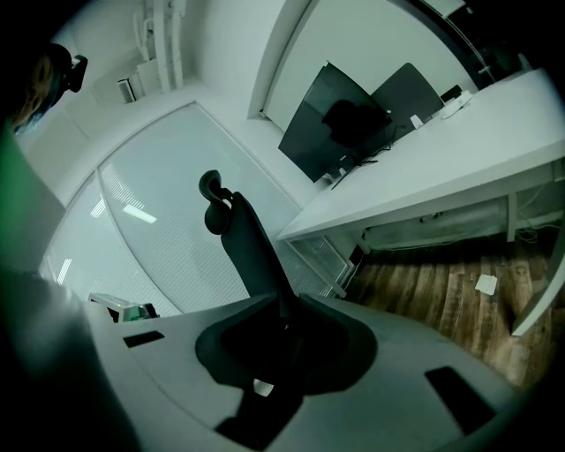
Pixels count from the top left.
how far away is the spot at pixel (273, 117) from the camera in this shot
Use inches.
=> 45.1 inches.
Range to the spot at pixel (294, 161), in inches?
=> 36.6 inches.
How far back from the spot at pixel (396, 201) is the spot at pixel (208, 133) along the optical axis, in inches?
=> 31.0 inches.
How far does the spot at pixel (229, 172) lie from the point of view of this shot, in inches?
=> 39.7 inches.
Please report the distance between the lens and the spot at pixel (205, 268). Use inches.
=> 32.3 inches.
Tell me the distance between the spot at pixel (294, 161) and the spot at pixel (273, 117). Use inches.
=> 27.3 inches.
